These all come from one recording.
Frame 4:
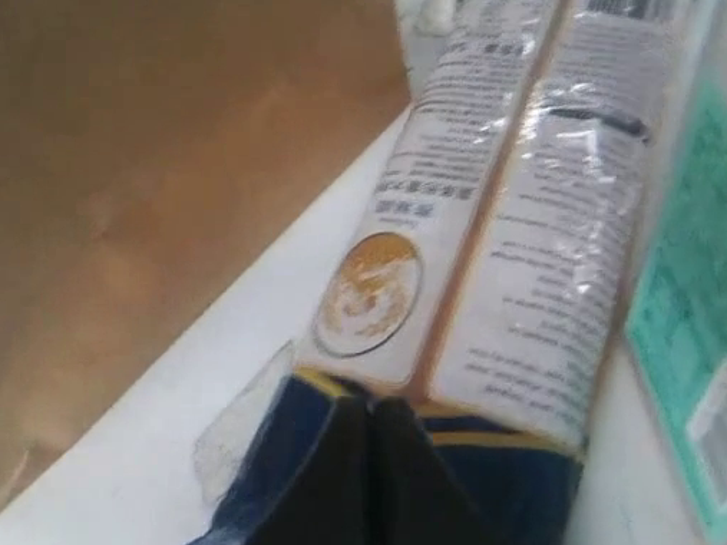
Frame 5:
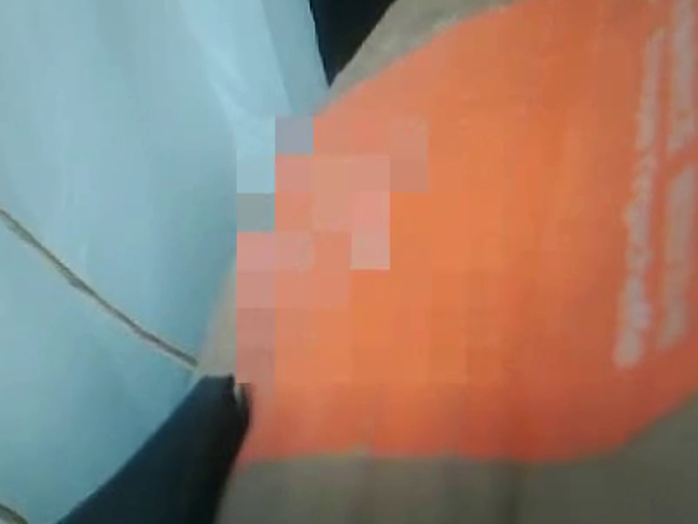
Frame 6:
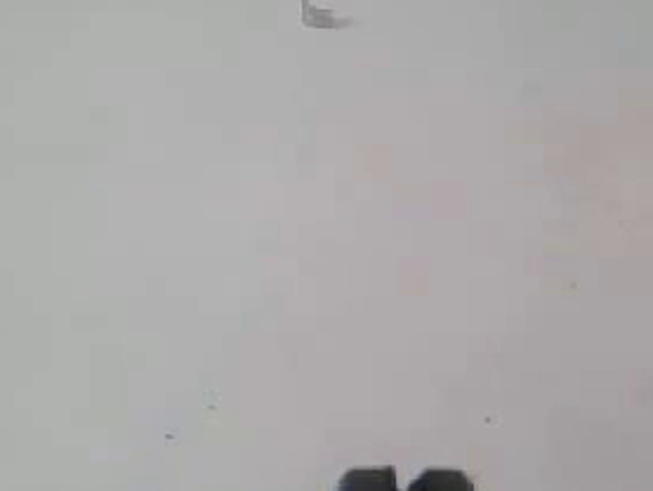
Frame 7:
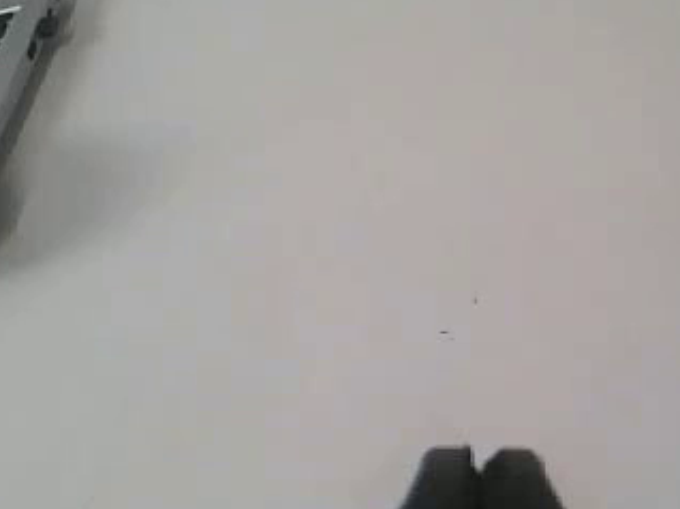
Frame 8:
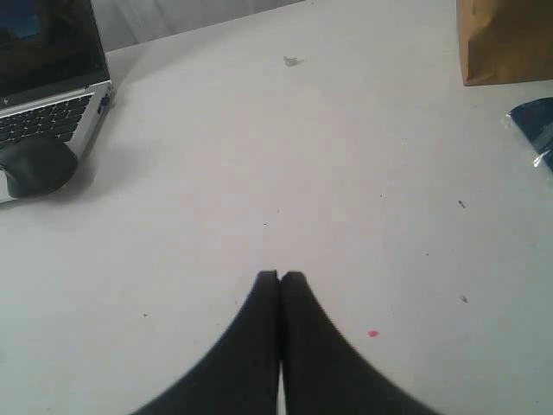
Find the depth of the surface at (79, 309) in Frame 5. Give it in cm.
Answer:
62.8
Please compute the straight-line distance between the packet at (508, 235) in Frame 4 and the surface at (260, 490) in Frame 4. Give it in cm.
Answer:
10.1
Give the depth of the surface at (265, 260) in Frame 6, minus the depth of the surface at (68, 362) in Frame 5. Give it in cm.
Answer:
-23.9
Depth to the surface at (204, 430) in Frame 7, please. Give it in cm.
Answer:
27.4
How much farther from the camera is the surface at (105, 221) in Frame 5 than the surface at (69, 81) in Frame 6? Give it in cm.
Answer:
14.9
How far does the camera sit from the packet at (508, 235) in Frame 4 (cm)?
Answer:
21.0
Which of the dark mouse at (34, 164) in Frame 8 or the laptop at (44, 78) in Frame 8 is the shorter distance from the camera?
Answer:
dark mouse
